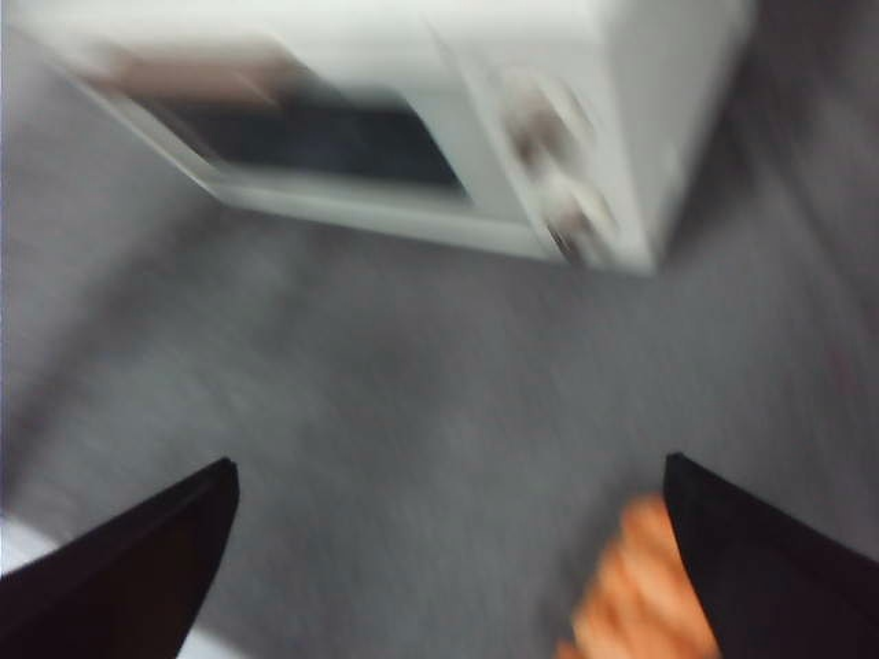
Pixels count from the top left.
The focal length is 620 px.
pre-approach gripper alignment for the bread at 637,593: 0.077 m right, then 0.125 m down
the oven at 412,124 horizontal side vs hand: left
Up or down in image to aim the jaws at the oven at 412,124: up
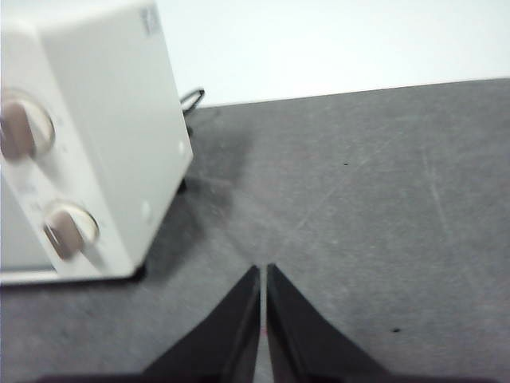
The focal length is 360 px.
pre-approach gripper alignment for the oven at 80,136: 0.111 m left, then 0.024 m up
